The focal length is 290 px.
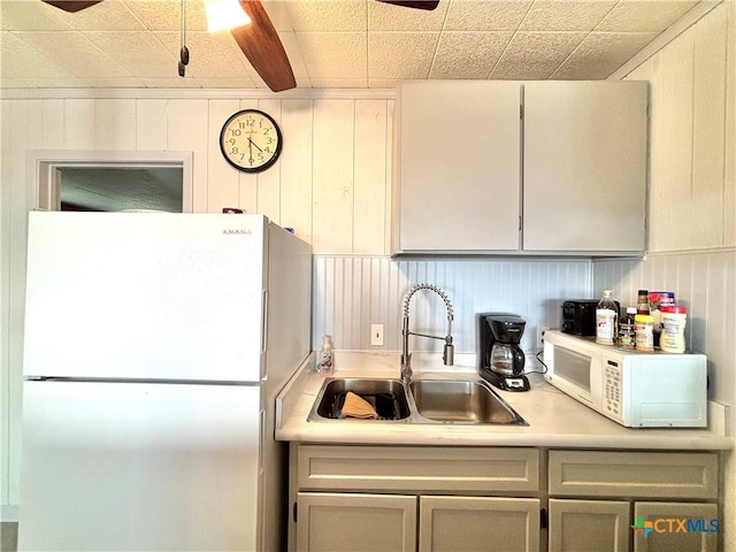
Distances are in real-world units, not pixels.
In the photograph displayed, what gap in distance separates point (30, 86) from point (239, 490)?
2309 mm

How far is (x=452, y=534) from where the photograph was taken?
0.96 metres

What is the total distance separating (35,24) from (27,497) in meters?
1.74

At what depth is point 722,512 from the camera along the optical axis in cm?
96

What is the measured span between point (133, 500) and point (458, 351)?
1.40 meters

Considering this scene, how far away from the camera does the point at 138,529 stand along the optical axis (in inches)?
32.5

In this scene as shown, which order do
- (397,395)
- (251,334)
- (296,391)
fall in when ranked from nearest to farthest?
1. (251,334)
2. (296,391)
3. (397,395)

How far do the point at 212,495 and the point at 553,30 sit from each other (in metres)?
2.04

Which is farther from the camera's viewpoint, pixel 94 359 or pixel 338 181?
pixel 338 181

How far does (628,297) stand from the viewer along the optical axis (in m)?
1.34

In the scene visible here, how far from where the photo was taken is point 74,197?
3625mm

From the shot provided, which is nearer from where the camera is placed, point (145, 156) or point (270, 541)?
point (270, 541)

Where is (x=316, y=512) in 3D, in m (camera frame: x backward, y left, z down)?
(-0.97, 0.17, 0.78)

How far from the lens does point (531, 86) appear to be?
4.01ft

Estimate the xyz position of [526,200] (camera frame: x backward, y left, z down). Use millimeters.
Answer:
(-1233, -668, -318)

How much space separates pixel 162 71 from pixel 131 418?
1.60 meters

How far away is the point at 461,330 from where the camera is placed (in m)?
1.59

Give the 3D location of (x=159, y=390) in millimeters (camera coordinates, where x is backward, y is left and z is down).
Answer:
(-813, 582, 319)

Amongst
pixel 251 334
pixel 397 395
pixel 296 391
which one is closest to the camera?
pixel 251 334

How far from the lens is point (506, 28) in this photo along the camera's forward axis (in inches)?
46.3

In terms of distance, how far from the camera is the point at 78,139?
1.62 meters

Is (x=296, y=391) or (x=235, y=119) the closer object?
(x=296, y=391)

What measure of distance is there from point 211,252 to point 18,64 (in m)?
1.70
